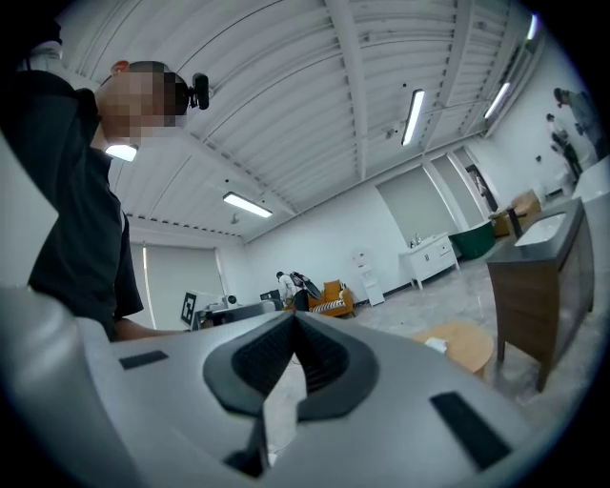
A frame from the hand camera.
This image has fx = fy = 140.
Operator: I'd like to know the distance between the surface at column 260, row 136 and the surface at column 181, row 224. Answer in meters. Reply in plain English.
Robot: It's about 2.4 m.
Operator: Need depth of the surface at column 260, row 136 from the camera. Answer in meters. Reply in plain English.
Robot: Around 1.6 m.
Operator: Would you say the surface at column 181, row 224 or the surface at column 298, row 237 is farther from the camera? Reply in plain English.
Robot: It would be the surface at column 298, row 237.
